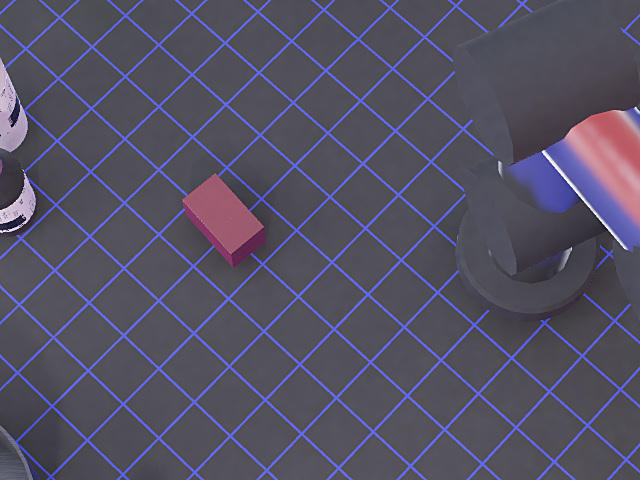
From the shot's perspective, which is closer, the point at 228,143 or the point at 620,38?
the point at 620,38

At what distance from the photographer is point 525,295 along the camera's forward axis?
158.6cm

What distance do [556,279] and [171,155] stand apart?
379mm

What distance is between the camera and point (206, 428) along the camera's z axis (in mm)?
1586

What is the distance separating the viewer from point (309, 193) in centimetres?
165.4

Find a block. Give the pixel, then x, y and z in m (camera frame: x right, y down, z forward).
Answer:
[224,220], at (-0.087, -0.018, 1.602)

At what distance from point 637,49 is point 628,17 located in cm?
3.4

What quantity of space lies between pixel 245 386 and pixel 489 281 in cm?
24.0

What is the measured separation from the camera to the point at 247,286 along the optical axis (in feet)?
5.337

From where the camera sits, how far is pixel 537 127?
4.233ft

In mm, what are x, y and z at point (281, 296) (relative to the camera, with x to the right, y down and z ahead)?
(-35, 52, 1623)

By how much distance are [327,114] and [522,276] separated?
25.3cm

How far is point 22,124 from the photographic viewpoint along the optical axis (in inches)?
65.12

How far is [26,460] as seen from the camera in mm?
1469

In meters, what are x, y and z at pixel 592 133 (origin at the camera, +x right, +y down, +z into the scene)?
(0.202, -0.079, 1.311)

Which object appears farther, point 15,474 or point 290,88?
point 290,88

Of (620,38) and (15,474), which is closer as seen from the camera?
(620,38)

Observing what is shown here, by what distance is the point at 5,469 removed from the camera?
61.88 inches
